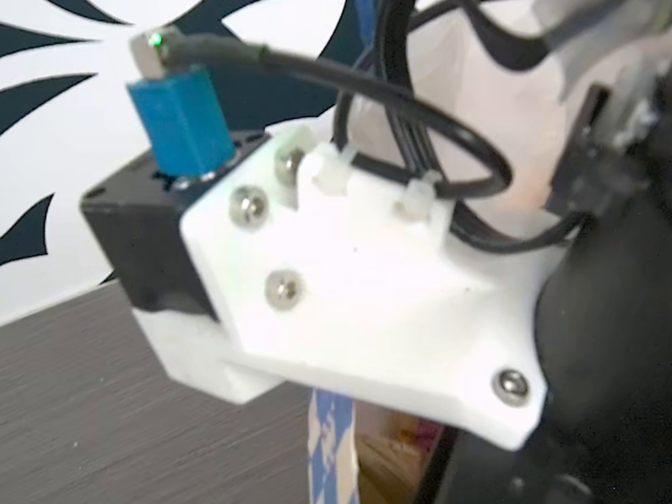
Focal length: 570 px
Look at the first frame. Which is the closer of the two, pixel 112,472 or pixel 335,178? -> Pixel 335,178
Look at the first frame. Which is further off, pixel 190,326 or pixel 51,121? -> Pixel 51,121
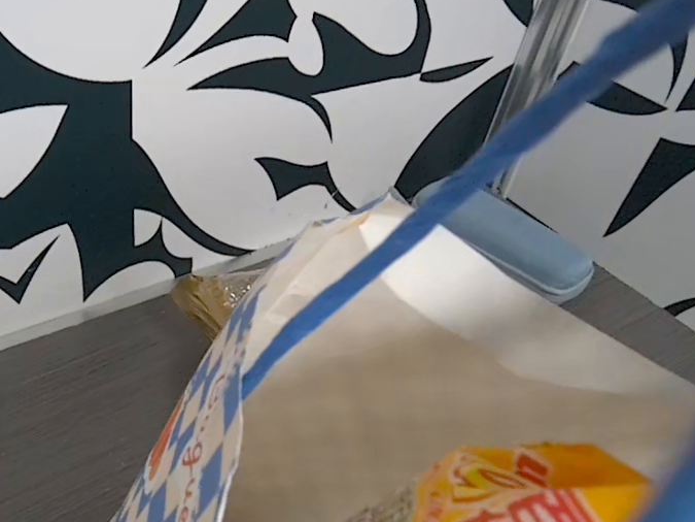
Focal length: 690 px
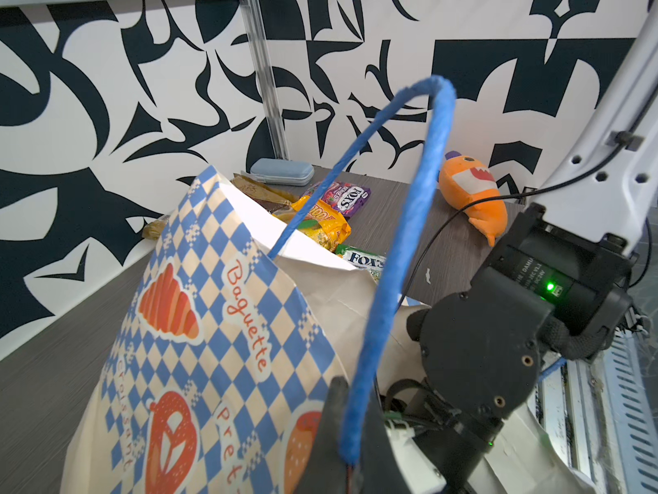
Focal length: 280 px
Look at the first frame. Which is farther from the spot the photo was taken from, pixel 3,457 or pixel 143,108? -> Pixel 3,457
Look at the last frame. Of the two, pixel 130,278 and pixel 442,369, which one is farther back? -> Pixel 130,278
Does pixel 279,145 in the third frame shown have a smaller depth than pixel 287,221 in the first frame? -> No
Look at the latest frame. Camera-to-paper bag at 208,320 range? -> Roughly 0.164 m
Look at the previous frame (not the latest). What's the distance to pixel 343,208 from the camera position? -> Roughly 0.804 m
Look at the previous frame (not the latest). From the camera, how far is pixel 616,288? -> Roughly 0.780 m
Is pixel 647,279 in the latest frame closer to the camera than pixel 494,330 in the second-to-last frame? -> No
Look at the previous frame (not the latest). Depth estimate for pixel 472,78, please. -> Roughly 0.841 m
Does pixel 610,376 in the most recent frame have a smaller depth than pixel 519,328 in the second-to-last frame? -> No
